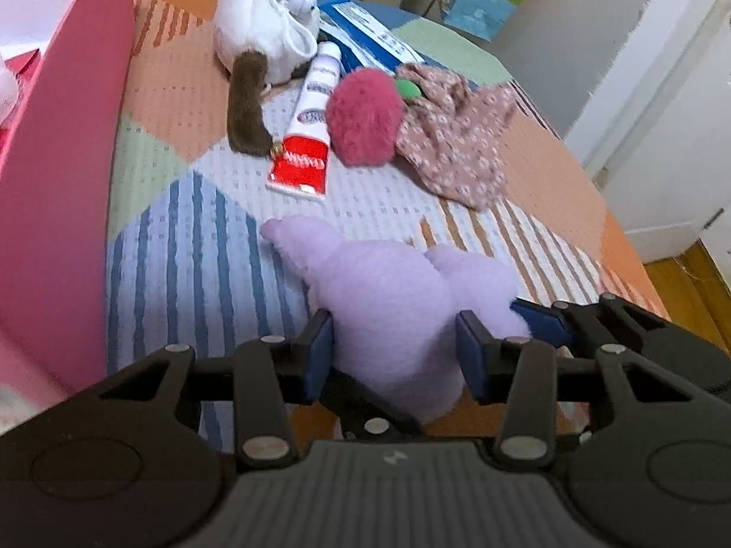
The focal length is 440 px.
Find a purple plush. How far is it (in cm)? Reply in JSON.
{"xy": [394, 300], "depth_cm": 14.1}
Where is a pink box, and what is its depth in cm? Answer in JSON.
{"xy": [35, 345], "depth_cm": 7.9}
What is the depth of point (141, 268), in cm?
17.9
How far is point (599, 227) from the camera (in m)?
0.300
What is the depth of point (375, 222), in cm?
23.9
